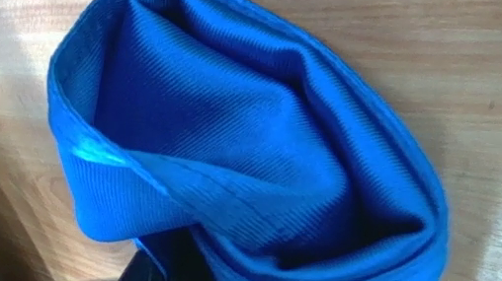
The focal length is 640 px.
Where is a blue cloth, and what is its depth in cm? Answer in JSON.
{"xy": [227, 136], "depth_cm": 11.4}
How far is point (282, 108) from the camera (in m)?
0.11
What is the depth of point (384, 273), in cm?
10.8
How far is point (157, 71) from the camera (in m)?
0.12
